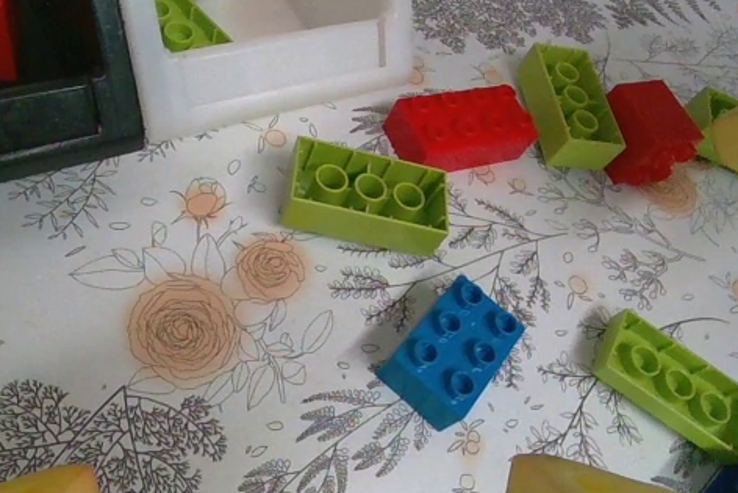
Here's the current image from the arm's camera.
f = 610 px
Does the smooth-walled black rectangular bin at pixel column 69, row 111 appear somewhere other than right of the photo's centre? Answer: yes
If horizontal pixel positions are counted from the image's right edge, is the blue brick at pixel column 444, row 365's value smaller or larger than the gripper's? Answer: smaller
